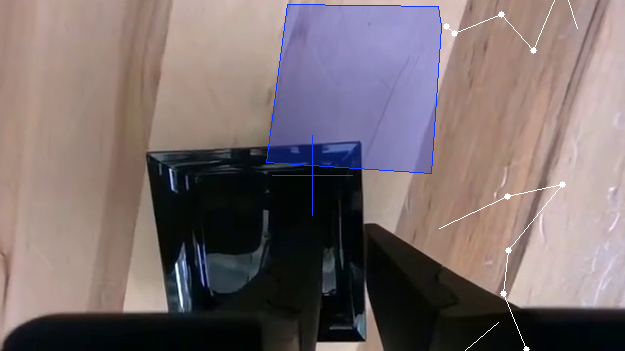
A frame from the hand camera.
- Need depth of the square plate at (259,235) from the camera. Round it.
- Maybe 4 inches.
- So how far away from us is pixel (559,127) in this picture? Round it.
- I'd say 4 inches.
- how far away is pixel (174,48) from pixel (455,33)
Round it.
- Close to 4 inches.
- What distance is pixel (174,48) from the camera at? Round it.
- About 4 inches.
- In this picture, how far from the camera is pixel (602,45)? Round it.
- Roughly 4 inches.
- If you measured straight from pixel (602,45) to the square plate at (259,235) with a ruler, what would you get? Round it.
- The distance is about 5 inches.
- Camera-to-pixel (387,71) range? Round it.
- Somewhere near 4 inches.
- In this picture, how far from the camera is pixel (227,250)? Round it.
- 4 inches.
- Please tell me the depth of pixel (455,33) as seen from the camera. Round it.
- 4 inches or so.
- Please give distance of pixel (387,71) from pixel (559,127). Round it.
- My estimate is 2 inches.
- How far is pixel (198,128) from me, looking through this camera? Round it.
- Around 5 inches.
